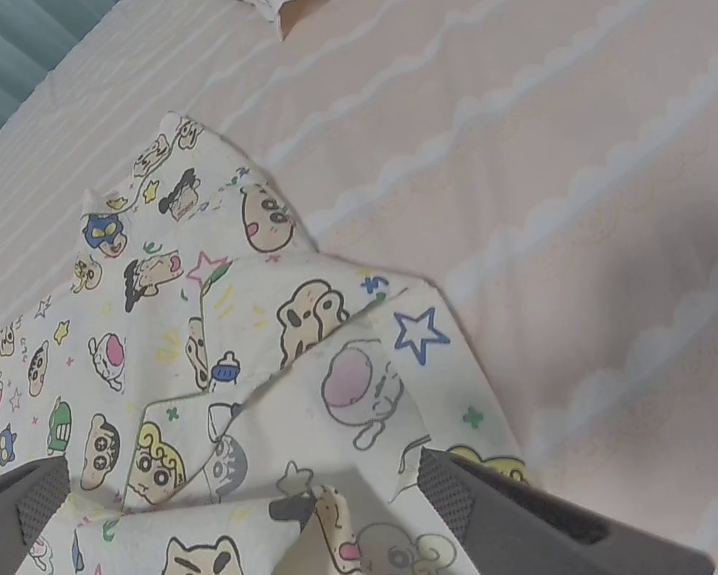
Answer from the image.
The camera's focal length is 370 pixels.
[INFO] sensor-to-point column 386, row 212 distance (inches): 8.3
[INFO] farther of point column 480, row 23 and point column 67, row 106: point column 67, row 106
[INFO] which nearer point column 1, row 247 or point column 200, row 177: point column 200, row 177
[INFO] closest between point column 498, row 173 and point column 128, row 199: point column 498, row 173
